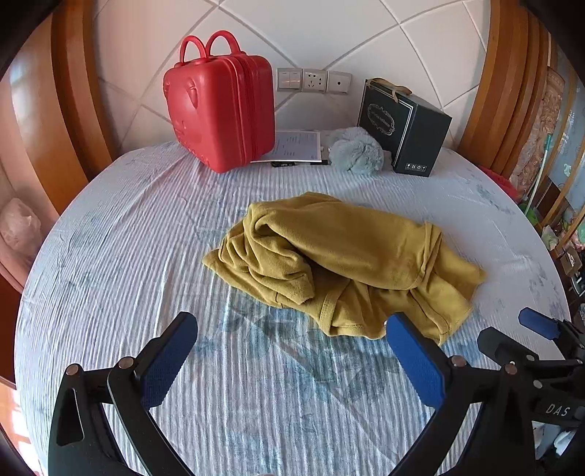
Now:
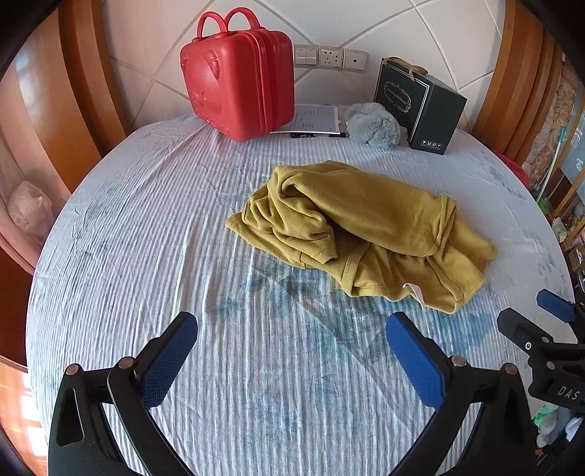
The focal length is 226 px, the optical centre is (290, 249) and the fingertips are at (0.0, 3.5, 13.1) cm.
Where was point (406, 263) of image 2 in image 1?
[388, 298]
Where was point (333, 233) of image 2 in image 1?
[311, 271]
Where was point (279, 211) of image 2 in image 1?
[254, 250]
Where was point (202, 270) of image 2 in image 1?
[179, 308]
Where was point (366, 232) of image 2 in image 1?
[345, 269]
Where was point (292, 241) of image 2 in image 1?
[268, 281]
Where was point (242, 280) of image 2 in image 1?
[218, 320]
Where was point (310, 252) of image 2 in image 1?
[285, 293]
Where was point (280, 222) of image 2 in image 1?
[256, 261]
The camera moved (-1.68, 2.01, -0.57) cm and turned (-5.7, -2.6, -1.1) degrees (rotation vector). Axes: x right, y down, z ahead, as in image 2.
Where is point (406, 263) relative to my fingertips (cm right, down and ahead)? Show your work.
In image 1: (388, 298)
Lens distortion: too large to triangulate
Estimated depth ≈ 27.7 cm
Right of the camera ≈ 15.8 cm
Down from the camera ≈ 1.9 cm
Offset = (right, down, depth) - fingertips = (15.8, 1.9, 27.7) - (0.0, 3.5, 13.1) = (15.8, -1.6, 14.6) cm
If I closed now, would that point be between the fingertips? no
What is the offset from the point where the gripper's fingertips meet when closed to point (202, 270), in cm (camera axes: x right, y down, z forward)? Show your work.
In image 1: (179, 308)
Lens distortion: too large to triangulate
Estimated depth ≈ 27.7 cm
Right of the camera ≈ -11.4 cm
Down from the camera ≈ 2.7 cm
Offset = (right, down, depth) - fingertips = (-11.4, 2.7, 27.7) - (0.0, 3.5, 13.1) = (-11.4, -0.8, 14.6) cm
If I closed now, would that point be between the fingertips? no
